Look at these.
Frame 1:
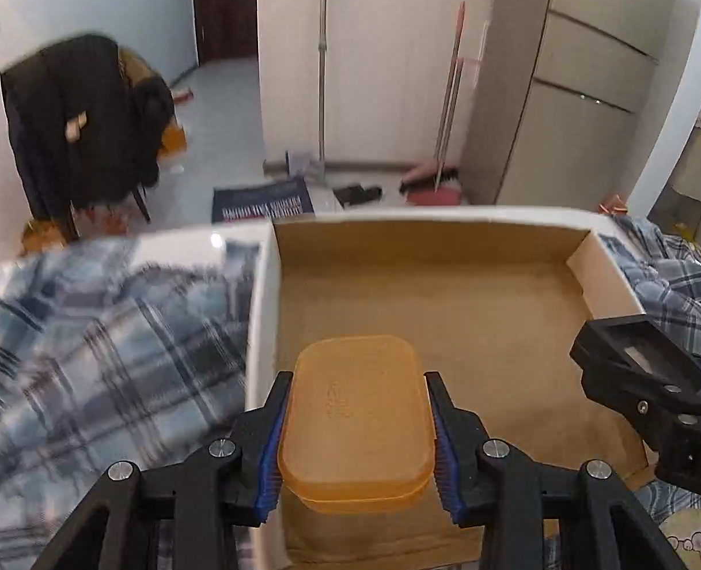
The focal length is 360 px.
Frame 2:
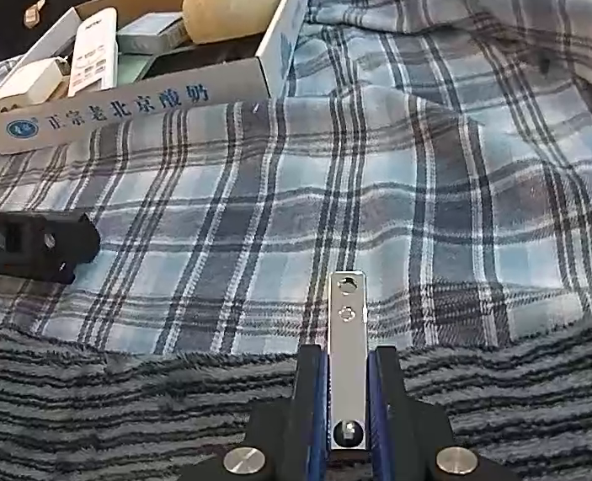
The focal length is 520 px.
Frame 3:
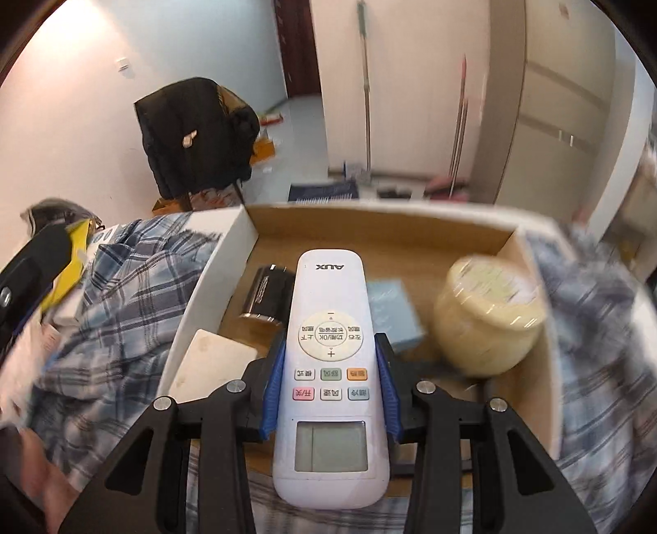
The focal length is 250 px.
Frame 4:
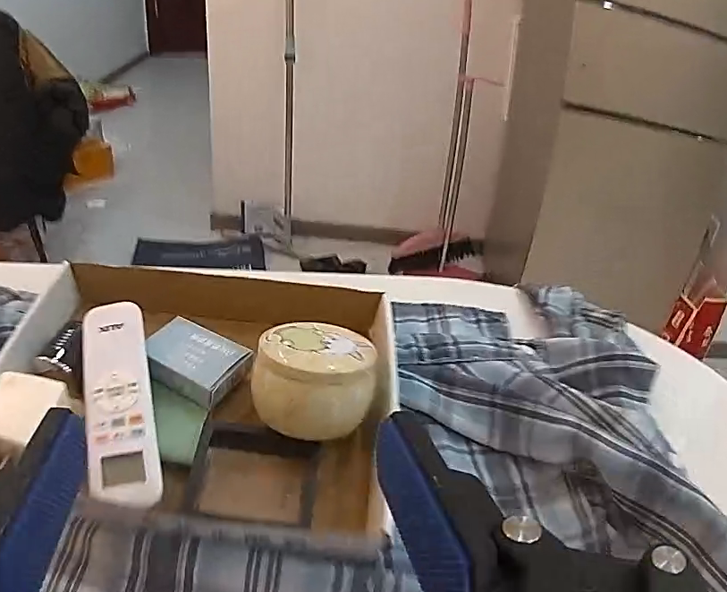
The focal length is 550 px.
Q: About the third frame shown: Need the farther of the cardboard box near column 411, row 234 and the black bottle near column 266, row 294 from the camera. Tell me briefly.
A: The cardboard box.
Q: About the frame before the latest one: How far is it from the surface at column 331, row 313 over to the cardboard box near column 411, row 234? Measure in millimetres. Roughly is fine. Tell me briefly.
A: Just about 113 millimetres.
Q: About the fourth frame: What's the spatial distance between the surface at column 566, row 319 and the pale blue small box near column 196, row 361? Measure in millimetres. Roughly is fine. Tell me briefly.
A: About 295 millimetres, straight-line.
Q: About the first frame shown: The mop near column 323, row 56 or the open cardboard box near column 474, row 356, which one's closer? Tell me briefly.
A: I'd say the open cardboard box.
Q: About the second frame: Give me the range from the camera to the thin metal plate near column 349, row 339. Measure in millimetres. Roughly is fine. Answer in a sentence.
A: The camera is 121 millimetres from the thin metal plate near column 349, row 339.
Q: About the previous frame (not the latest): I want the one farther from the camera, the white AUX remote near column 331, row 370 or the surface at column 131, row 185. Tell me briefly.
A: The surface at column 131, row 185 is the farther one.
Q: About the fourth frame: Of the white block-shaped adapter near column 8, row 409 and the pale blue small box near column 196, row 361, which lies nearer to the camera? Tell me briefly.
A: Closer: the white block-shaped adapter
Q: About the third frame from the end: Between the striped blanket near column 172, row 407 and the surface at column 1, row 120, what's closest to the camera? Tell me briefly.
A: The striped blanket near column 172, row 407 is closest.
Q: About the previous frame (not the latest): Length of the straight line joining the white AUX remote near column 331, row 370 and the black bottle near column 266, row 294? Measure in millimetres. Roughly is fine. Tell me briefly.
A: Somewhere around 82 millimetres.
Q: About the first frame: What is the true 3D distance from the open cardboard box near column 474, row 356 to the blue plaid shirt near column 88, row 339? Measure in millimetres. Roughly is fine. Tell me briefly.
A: That's roughly 235 millimetres.
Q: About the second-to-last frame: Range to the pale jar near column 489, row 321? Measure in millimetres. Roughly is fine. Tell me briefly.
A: Maybe 108 millimetres.
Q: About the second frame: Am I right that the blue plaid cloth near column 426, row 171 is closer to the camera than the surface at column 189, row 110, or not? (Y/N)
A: Y
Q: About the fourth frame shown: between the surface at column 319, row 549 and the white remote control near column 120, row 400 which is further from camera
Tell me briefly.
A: The white remote control near column 120, row 400 is further.
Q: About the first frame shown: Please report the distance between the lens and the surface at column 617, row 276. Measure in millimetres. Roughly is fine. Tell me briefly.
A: 199 millimetres, roughly.
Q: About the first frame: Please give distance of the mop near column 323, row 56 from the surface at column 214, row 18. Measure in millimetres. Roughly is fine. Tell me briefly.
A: Around 2963 millimetres.
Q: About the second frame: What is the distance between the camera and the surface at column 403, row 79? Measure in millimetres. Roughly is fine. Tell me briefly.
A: 292 millimetres or so.
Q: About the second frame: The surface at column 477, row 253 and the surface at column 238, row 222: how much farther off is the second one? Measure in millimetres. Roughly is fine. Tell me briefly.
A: The surface at column 238, row 222 sits 47 millimetres further back.
